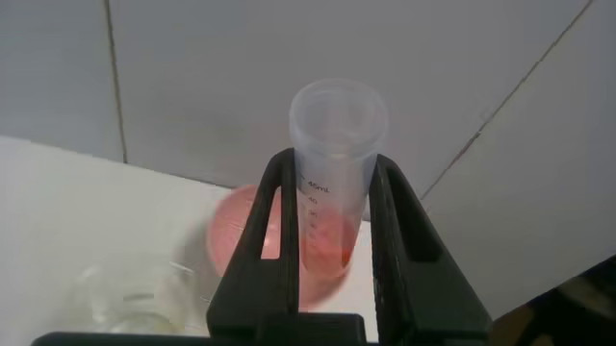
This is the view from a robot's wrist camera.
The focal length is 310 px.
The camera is 33.5 cm above the counter.
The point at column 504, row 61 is 27.1 cm above the counter.
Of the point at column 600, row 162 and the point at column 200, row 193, the point at column 600, row 162 is higher.
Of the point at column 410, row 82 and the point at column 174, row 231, the point at column 174, row 231 is lower.
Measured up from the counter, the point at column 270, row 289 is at 26.6 cm.
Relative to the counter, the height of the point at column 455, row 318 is 28.2 cm.
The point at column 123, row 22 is 18.7 cm above the counter.
